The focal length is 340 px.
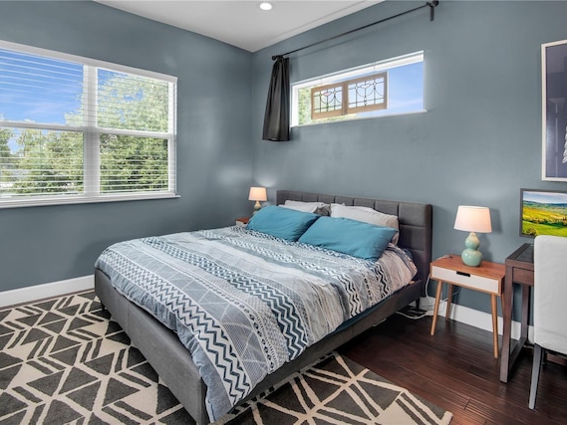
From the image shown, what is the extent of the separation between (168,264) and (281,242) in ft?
3.69

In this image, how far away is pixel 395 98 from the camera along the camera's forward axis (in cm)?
335

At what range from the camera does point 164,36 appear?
12.9ft

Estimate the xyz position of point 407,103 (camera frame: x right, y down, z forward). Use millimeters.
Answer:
(1191, -1055, 3255)

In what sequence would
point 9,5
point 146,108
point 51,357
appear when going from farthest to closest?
point 146,108 > point 9,5 > point 51,357

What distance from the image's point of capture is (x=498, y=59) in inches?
102

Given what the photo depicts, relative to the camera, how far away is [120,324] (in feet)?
8.29

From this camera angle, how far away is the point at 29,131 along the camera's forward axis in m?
3.17

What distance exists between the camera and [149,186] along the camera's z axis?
4.03m

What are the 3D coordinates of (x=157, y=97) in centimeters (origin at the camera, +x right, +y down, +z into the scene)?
(-145, -134, 398)

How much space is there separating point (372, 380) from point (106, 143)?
336 centimetres

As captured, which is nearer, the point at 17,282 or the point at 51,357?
the point at 51,357

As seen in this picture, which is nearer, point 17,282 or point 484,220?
point 484,220

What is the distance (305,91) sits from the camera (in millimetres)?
4221

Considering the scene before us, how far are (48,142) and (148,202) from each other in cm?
112

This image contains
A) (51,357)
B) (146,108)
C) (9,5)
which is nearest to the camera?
(51,357)

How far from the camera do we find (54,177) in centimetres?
334

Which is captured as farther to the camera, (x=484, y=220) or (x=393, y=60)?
(x=393, y=60)

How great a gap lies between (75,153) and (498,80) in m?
3.86

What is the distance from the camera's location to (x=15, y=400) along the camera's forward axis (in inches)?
73.8

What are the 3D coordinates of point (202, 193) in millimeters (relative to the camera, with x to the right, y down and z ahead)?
(-1046, -246, 4454)

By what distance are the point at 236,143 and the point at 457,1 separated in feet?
9.76

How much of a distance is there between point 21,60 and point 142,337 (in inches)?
109
